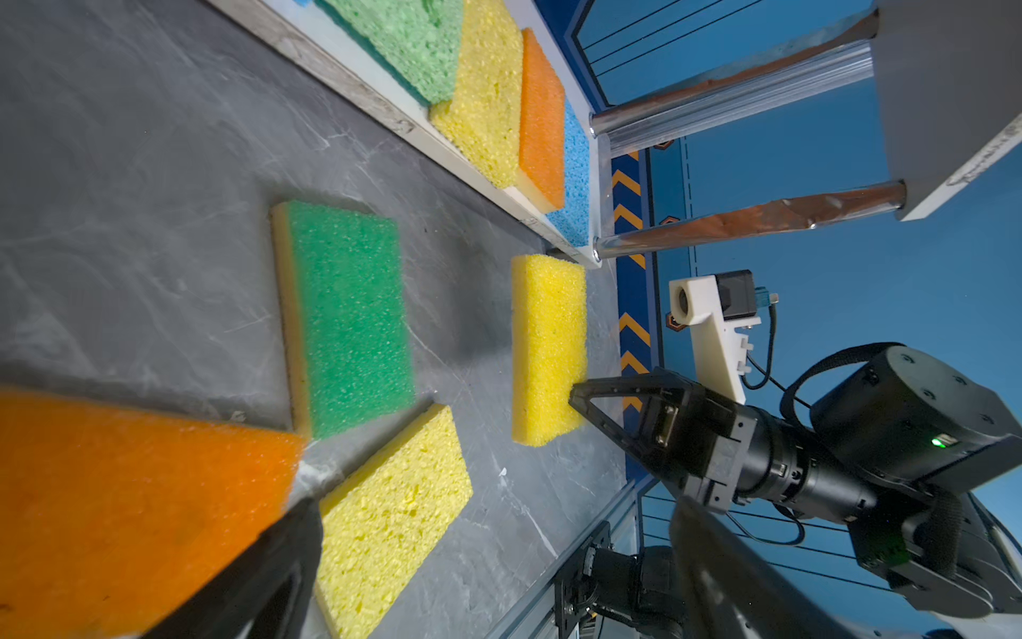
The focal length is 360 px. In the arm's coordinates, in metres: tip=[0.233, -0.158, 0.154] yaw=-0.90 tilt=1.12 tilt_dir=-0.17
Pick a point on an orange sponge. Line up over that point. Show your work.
Orange sponge: at (126, 499)
Going straight down, the gripper lands at: (261, 465)
Error right in the image ≈ -0.042 m
Error up in the image ≈ -0.003 m
Image right, in the arm's axes = (cos(yaw), sin(yaw)) = (cos(-0.90), sin(-0.90)) = (0.622, -0.783)
Image up, in the arm's axes = (-sin(yaw), cos(yaw)) = (0.783, 0.622)
Move = error right · image right + error up · image up = -0.042 · (0.622, -0.783) + (-0.003) · (0.783, 0.622) = (-0.028, 0.031) m
Target = tip + move = (0.233, -0.158) + (-0.028, 0.031) = (0.205, -0.127) m
Length of the move = √((-0.028)² + 0.031²) = 0.042 m
Already lined up (within 0.02 m)? 0.042 ≥ 0.02, so no
